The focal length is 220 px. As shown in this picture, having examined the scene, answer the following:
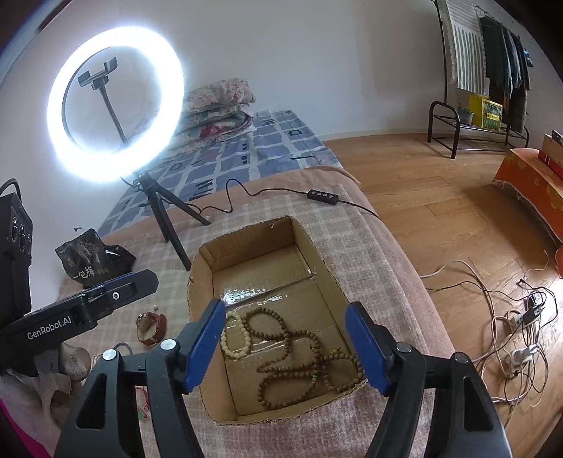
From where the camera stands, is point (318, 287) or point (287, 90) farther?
point (287, 90)

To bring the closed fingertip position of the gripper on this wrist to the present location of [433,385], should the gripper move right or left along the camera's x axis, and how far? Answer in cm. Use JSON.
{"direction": "right", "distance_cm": 5.8}

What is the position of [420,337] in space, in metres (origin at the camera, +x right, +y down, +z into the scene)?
(0.176, 0.119, 0.218)

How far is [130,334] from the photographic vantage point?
0.993 ft

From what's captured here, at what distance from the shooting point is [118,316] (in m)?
0.34

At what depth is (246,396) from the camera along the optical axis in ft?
0.69

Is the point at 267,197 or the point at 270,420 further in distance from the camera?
the point at 267,197

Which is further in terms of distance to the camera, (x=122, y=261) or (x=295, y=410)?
(x=122, y=261)

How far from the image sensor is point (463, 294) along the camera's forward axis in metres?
0.53

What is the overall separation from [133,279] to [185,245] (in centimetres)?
33.9

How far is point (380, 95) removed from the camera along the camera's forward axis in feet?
4.22

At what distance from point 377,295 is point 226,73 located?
1588mm

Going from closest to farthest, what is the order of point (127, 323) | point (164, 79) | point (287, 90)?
point (164, 79)
point (127, 323)
point (287, 90)

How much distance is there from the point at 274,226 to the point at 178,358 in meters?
0.28

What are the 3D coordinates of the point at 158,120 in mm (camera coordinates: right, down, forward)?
(-188, -187, 247)

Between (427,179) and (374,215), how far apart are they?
2.994ft

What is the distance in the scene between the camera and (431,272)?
0.62 meters

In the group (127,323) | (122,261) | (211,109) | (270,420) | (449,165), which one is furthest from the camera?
(449,165)

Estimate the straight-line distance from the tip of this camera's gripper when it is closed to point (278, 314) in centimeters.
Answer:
16.9

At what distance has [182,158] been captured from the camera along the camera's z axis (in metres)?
0.98

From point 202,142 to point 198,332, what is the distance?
116.3cm

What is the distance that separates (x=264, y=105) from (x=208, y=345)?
162.9cm

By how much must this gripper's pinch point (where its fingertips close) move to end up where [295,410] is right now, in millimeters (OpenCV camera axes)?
(11, 124, 36)

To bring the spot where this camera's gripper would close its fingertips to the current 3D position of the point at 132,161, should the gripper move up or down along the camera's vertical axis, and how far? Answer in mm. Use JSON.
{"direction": "up", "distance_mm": 175}

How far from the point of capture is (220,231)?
1.477ft

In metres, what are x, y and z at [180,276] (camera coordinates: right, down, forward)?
(-0.199, 0.060, 0.385)

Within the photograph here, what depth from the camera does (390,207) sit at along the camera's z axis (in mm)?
888
